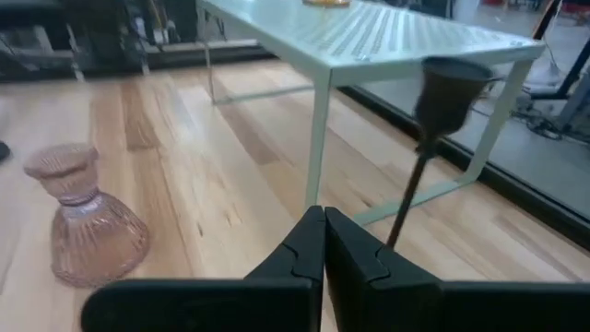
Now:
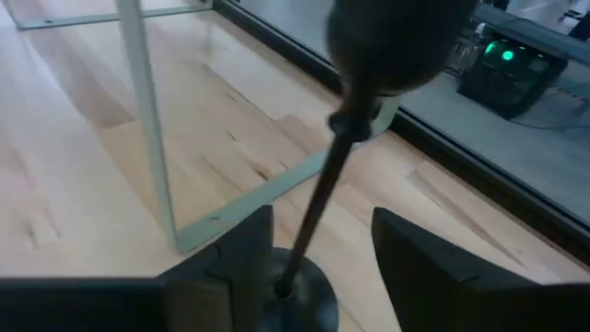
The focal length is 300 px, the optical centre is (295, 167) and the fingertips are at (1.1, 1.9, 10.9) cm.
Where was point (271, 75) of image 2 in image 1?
[375, 133]
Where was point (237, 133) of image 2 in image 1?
[349, 173]
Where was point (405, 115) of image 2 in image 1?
[492, 168]
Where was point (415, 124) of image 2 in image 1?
[502, 176]
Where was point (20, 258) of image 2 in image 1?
[224, 231]
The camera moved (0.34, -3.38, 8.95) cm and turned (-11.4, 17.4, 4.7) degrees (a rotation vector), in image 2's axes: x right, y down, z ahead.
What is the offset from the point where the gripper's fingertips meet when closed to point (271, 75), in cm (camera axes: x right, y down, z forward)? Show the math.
In image 1: (375, 133)
Lens distortion: small
With the camera's turn undone = (375, 133) rotated by (11.4, -17.4, -4.7) degrees = (278, 69)
Parallax in x = 278 - 271 = 7 px, too small to triangulate
Depth by eye ≈ 34.1 cm
Right of the camera = (x - centre x) × depth / focal length = (271 - 295) × 34.1 / 300 = -2.7 cm
Down from the camera = (y - centre y) × depth / focal length = (75 - 167) × 34.1 / 300 = -10.5 cm
Offset = (right, down, depth) - fingertips = (-2.7, -10.5, 34.1) - (1.1, 1.9, 10.9) = (-3.8, -12.4, 23.2) cm
If I closed now, would that point be between the fingertips? no
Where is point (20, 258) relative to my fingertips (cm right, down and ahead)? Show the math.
In image 1: (224, 231)
Lens distortion: small
With the camera's turn undone = (224, 231) rotated by (11.4, -17.4, -4.7) degrees = (124, 184)
Parallax in x = 124 - 20 = 104 px
Pixels from centre = 124 - 295 = -171 px
Depth = (focal length × move right - pixels from centre × move ahead) / parallax = (300 × 0.34 - (-171) × 8.95) / 104 = (102 - (-1530.45)) / 104 = 1632.45 / 104 = 15.7 cm
Right of the camera = (x - centre x) × depth / focal length = (20 - 295) × 15.7 / 300 = -14.4 cm
Down from the camera = (y - centre y) × depth / focal length = (258 - 167) × 15.7 / 300 = 4.8 cm
Offset = (right, down, depth) - fingertips = (-14.4, 4.8, 15.7) - (1.1, 1.9, 10.9) = (-15.5, 2.9, 4.8) cm
If I closed now, would that point be between the fingertips? no
